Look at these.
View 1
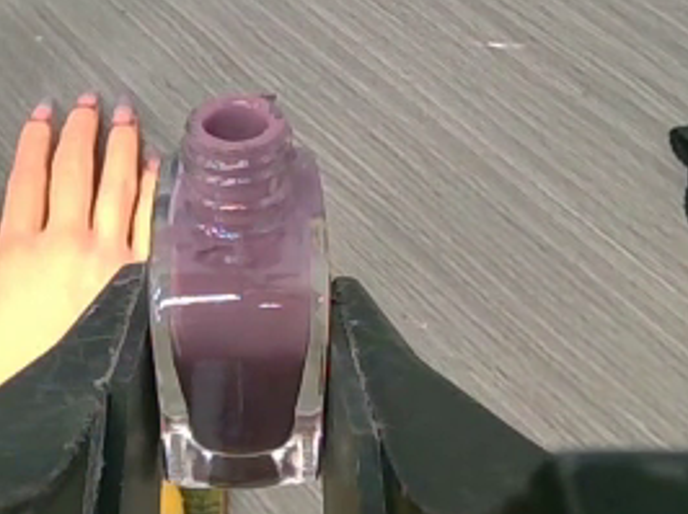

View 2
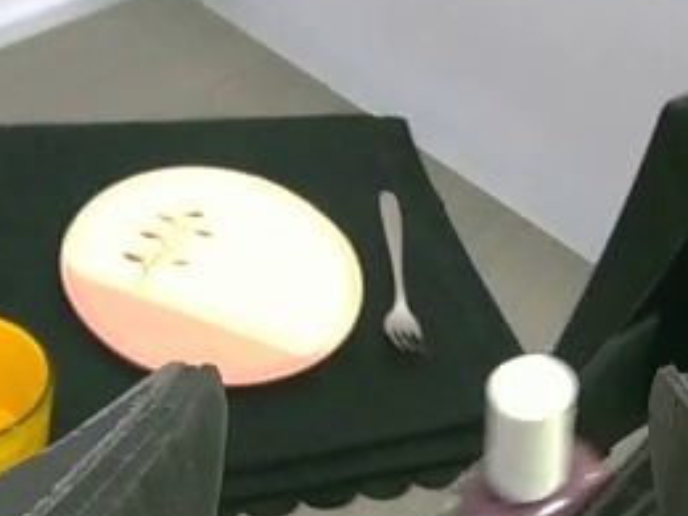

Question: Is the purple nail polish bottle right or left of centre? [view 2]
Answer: Right.

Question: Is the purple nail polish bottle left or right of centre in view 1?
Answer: Left.

